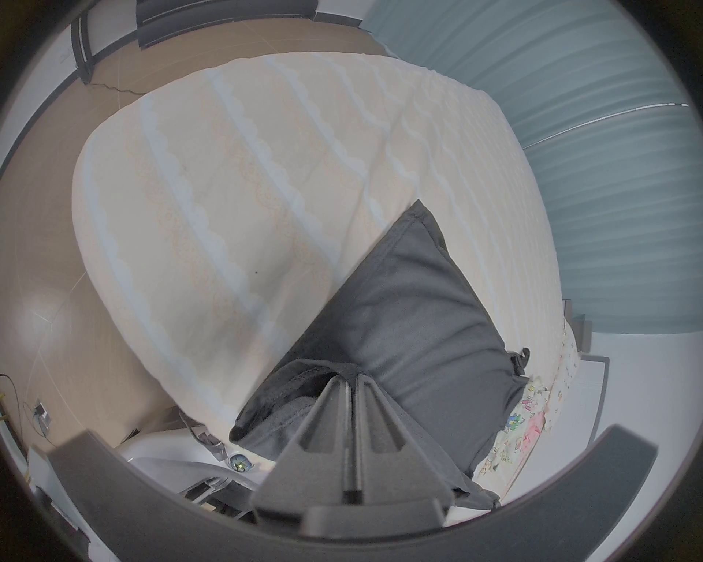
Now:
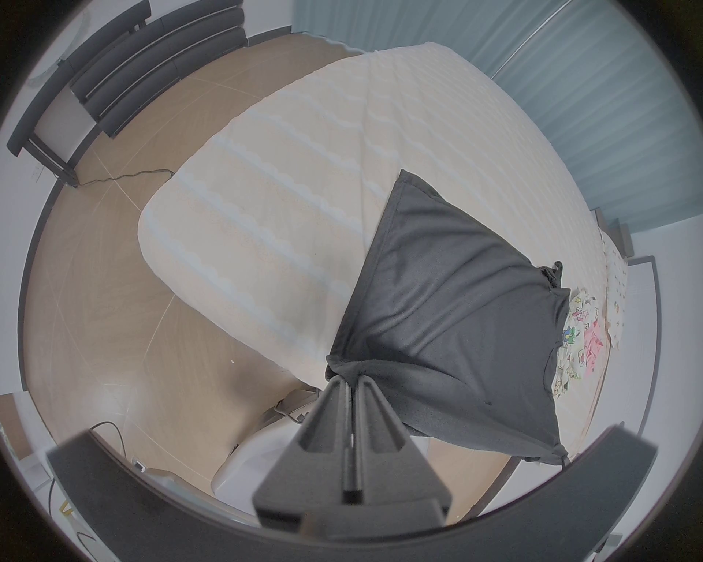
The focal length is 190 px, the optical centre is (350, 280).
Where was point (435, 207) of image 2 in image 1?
[437, 261]
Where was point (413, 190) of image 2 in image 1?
[420, 230]
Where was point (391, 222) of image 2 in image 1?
[379, 263]
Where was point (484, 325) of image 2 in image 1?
[440, 410]
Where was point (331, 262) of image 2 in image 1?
[275, 293]
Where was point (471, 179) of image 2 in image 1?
[480, 241]
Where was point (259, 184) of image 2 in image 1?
[222, 143]
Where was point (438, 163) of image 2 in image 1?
[455, 209]
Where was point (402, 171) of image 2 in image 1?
[417, 203]
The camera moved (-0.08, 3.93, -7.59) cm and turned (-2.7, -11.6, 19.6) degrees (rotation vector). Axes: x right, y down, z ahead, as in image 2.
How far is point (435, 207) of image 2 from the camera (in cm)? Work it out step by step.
Same point in image 1: (437, 261)
Lens distortion: too large to triangulate
Estimated depth ≈ 26.3 cm
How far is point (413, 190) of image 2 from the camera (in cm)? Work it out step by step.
Same point in image 1: (420, 230)
Lens distortion: too large to triangulate
Estimated depth ≈ 25.5 cm
